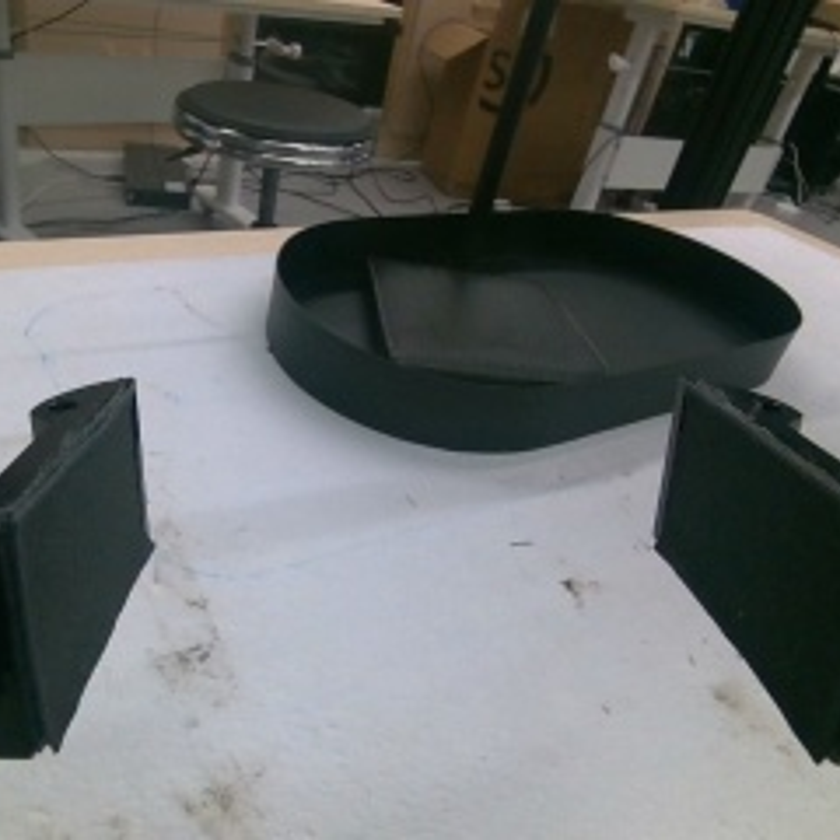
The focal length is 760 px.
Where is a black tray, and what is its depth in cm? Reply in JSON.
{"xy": [652, 313], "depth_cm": 43.6}
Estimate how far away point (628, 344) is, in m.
0.395
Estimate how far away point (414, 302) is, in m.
0.356
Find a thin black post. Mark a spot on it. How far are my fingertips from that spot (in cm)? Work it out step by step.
Where the fingertips would meet: at (401, 470), depth ≈ 11.4 cm
Thin black post: at (698, 159), depth ≈ 138.0 cm
Forward = object depth − fingertip depth = 138.0 − 11.4 = 126.6 cm
Right of the fingertips ≈ 65.0 cm
Down from the fingertips ≈ -48.4 cm
Total distance = √(forward² + right² + down²) = √(126.6² + 65.0² + (-48.4)²) = 150.3 cm
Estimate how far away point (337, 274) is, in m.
0.383
